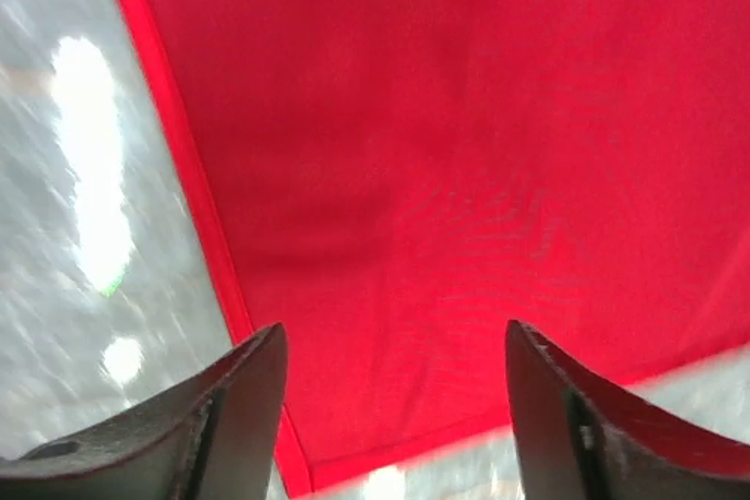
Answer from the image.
(1) Along the approach direction, how far must the gripper still advance to reach the red cloth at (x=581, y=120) in cm? Round it. Number only.
Solution: 9
(2) Compared with the jaws, is the red cloth on the left or the right?
Solution: right
